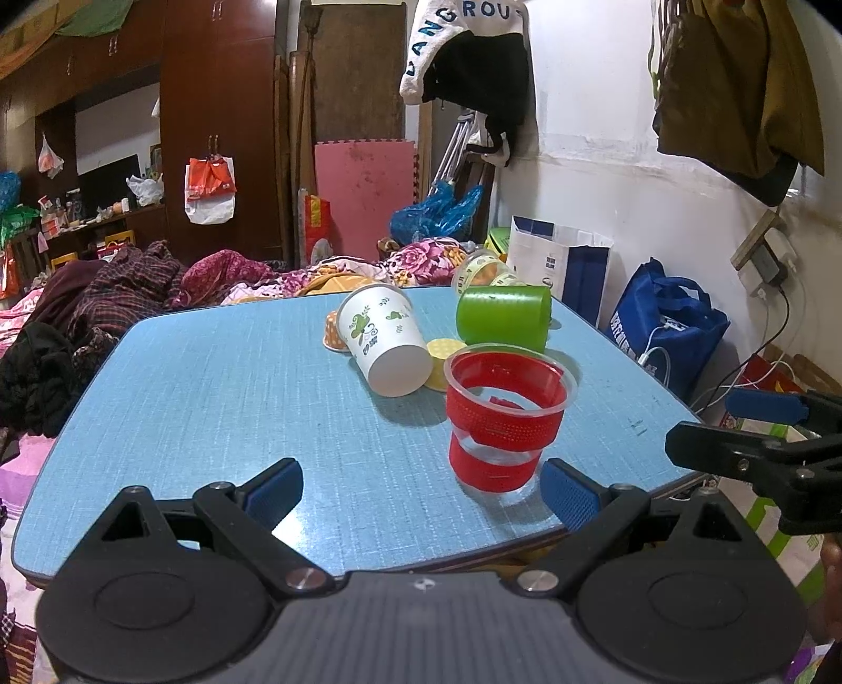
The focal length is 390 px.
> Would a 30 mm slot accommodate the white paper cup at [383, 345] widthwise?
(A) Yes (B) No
B
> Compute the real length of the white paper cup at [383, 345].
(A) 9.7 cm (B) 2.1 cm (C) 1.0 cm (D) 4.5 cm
A
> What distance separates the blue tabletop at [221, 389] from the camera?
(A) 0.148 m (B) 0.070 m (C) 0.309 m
C
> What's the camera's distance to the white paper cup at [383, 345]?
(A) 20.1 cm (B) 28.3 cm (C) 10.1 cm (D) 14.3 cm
B
